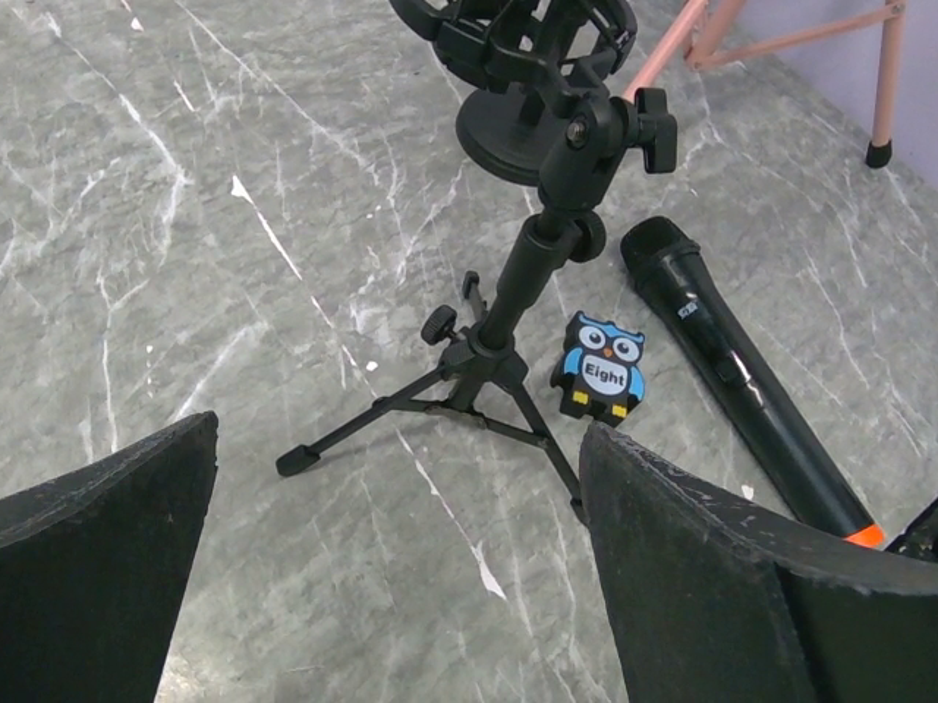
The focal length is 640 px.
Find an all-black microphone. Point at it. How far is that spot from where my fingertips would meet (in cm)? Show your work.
Where the fingertips would meet: pixel (397, 429), depth ≈ 14.9 cm
All-black microphone: pixel (669, 271), depth ≈ 42.5 cm
Forward = object depth - fingertip depth = 42.5 - 14.9 = 27.6 cm
Right of the fingertips ≈ 17.1 cm
Down from the fingertips ≈ -7.4 cm
Total distance = √(forward² + right² + down²) = √(27.6² + 17.1² + (-7.4)²) = 33.3 cm
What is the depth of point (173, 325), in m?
0.373
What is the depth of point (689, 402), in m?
0.416
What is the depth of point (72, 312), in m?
0.365
